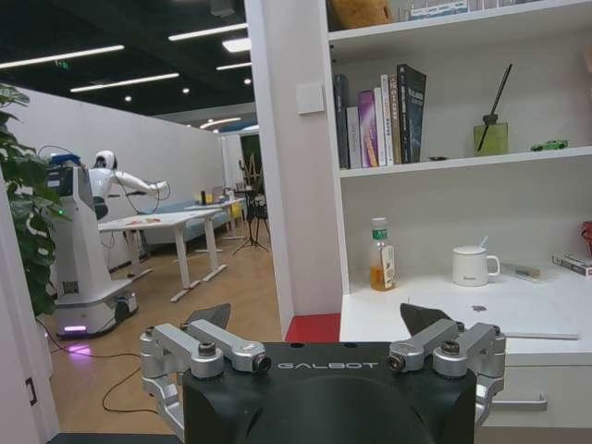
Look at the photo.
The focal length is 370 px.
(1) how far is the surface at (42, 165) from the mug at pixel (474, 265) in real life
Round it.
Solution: Around 2.2 meters.
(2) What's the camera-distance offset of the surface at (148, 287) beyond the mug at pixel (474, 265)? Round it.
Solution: Around 2.9 meters.
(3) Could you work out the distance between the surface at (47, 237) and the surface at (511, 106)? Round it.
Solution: Around 2.4 meters.
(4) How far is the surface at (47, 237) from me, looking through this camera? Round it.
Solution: Around 2.1 meters.
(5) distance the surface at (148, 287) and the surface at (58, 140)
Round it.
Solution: Around 1.9 meters.
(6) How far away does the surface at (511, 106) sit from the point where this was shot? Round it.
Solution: Around 1.1 meters.
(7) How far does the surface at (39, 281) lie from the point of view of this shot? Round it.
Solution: Around 2.0 meters.
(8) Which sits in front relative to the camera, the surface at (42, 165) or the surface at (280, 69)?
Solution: The surface at (280, 69).
